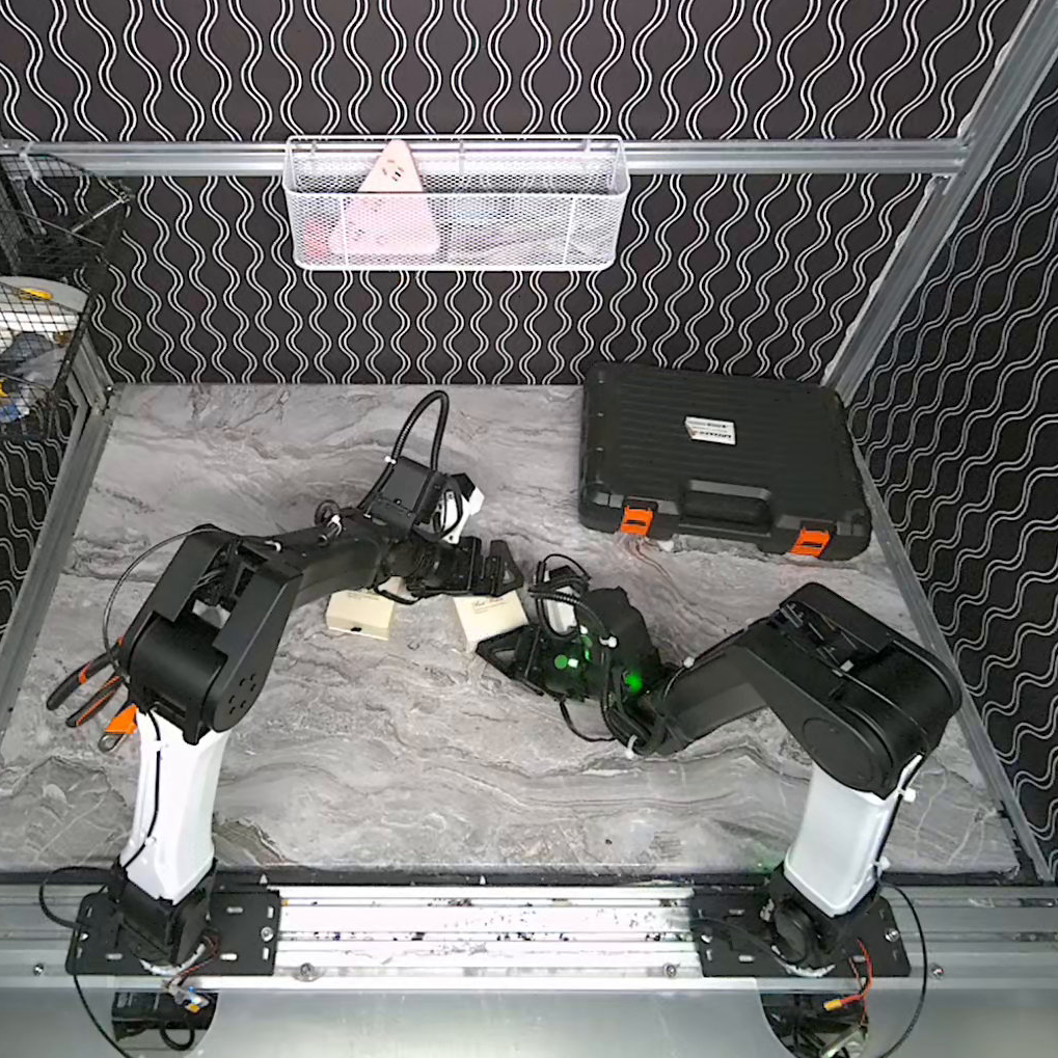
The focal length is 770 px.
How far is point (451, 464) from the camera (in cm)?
113.7
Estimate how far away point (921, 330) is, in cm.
106.5
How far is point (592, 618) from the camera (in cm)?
74.2
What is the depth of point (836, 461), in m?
1.055
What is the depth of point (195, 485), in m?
1.120
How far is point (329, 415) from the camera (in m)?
1.199
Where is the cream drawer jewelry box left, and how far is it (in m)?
(349, 611), 0.955 m
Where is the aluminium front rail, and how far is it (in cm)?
(992, 938), 77.3 cm
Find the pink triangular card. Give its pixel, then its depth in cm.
(394, 216), 87.8 cm
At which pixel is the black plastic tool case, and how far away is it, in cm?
(665, 454), 106.5 cm
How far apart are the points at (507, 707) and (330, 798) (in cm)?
22.4
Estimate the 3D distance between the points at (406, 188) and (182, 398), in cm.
52.8
